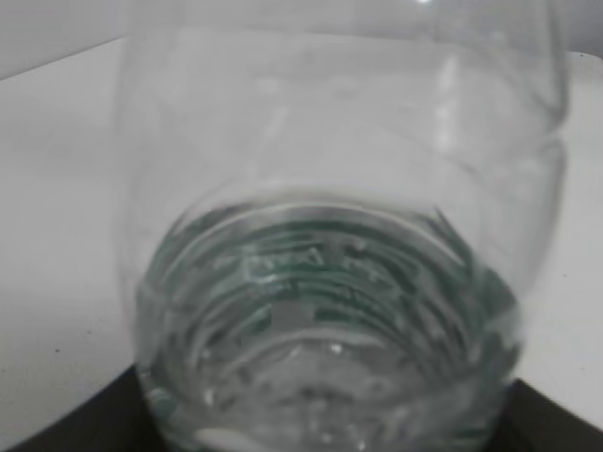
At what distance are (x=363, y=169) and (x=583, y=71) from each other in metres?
0.37

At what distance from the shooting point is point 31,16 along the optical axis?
0.46 meters

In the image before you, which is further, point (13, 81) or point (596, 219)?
point (13, 81)

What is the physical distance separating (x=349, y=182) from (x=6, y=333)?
20.2 centimetres

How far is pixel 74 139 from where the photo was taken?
13.17 inches

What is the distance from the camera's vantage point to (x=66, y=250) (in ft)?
0.75

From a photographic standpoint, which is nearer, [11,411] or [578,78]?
[11,411]

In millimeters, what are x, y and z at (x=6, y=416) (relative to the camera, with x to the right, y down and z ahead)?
(-96, 67, 151)

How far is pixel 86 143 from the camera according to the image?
33.1cm

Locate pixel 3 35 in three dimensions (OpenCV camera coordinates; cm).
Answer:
(-27.6, -16.2, 43.2)

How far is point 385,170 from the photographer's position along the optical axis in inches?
12.56

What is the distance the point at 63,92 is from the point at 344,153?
0.26 metres

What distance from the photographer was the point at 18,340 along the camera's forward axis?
0.18m

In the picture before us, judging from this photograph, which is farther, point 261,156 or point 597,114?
point 597,114

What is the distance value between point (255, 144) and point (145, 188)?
93 mm

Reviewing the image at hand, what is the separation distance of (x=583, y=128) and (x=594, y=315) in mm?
238

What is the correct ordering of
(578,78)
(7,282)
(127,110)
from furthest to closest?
1. (578,78)
2. (127,110)
3. (7,282)

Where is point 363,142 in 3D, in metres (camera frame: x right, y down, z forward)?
(0.047, -0.052, 0.352)

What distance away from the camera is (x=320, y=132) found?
0.36m

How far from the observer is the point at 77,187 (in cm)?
27.9

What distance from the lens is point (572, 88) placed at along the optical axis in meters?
0.47

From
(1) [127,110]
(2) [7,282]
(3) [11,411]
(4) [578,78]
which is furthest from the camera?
(4) [578,78]

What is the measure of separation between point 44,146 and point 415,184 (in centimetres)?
25.5
